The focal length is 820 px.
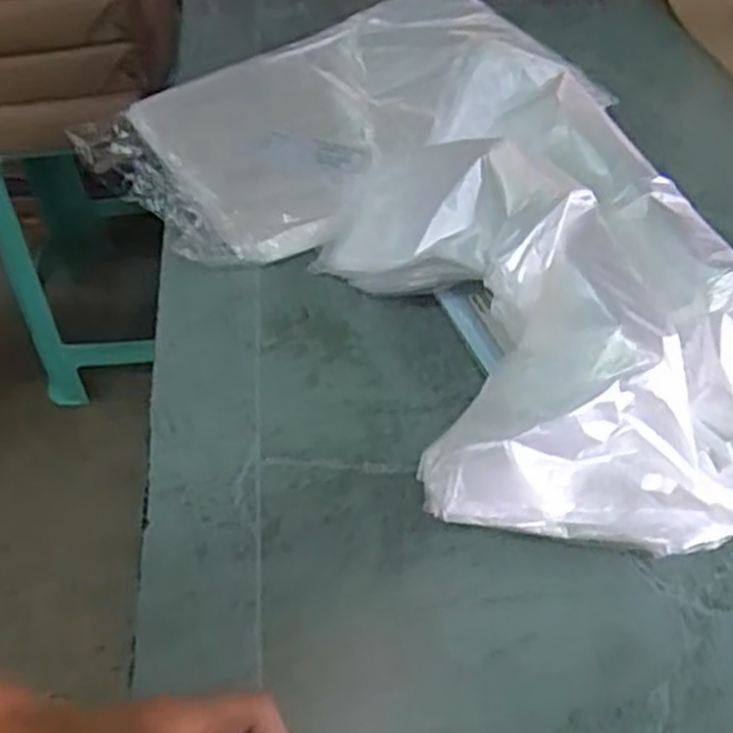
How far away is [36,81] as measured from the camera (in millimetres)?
1069

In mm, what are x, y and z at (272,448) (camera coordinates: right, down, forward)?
(-55, 49, 490)

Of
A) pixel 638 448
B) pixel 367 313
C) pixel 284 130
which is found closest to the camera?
pixel 638 448

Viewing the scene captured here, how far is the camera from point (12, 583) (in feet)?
4.54

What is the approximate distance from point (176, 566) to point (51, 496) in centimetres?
111.5

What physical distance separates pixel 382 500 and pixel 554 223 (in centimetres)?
18.0

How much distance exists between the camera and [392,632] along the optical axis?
1.370 feet

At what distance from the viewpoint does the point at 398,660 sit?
408 mm

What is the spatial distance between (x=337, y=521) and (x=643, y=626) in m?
0.17

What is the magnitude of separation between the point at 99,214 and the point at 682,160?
1371mm

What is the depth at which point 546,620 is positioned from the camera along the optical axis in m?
0.42

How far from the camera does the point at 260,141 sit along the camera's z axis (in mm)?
652

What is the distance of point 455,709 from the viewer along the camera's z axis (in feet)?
1.29

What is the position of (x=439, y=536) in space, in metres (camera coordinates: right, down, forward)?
(0.041, 0.095, 0.452)

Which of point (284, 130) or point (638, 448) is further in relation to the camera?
point (284, 130)

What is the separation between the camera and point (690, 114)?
2.230ft

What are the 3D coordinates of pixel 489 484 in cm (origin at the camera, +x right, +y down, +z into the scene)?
(5.4, 5.2, 36.0)

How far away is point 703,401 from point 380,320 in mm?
218

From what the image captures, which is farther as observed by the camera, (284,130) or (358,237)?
(284,130)

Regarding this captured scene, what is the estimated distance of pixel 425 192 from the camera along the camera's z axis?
51.1 cm

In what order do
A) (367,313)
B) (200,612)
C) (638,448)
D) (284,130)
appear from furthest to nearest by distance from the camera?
(284,130)
(367,313)
(200,612)
(638,448)

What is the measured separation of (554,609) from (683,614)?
0.223ft
